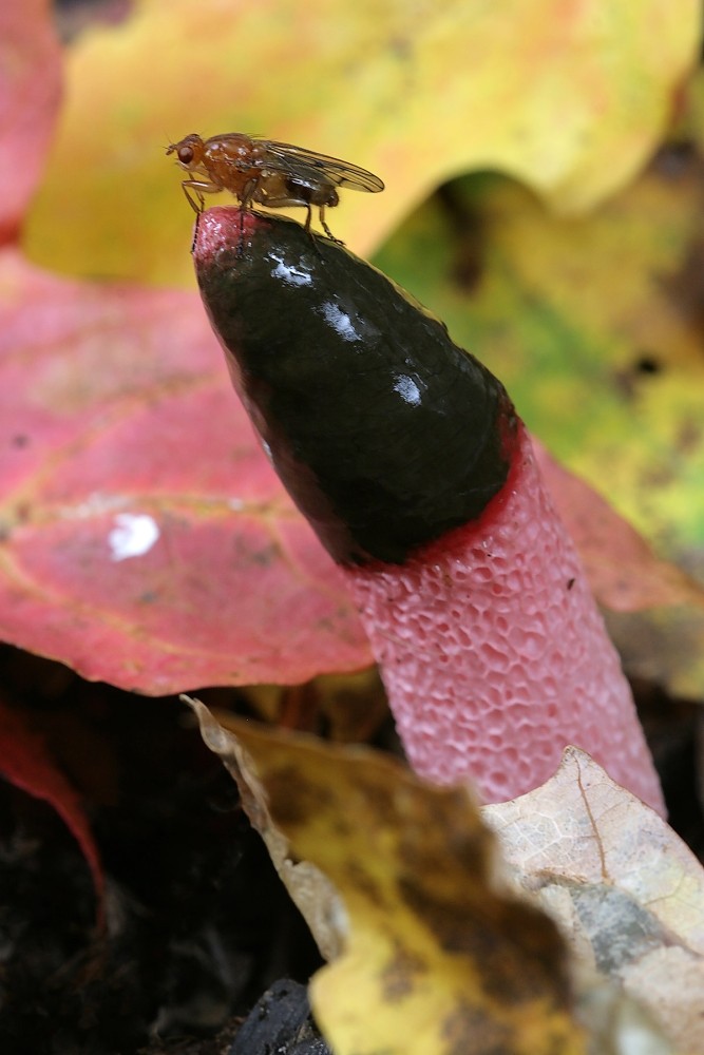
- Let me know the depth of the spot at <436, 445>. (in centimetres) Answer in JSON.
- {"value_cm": 7.9}
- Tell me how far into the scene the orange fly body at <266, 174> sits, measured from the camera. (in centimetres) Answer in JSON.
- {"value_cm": 7.7}
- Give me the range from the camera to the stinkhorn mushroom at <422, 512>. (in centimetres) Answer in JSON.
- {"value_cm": 8.1}
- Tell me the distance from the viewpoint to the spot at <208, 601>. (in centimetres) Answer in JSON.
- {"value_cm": 9.6}
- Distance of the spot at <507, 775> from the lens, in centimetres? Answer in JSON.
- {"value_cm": 9.2}
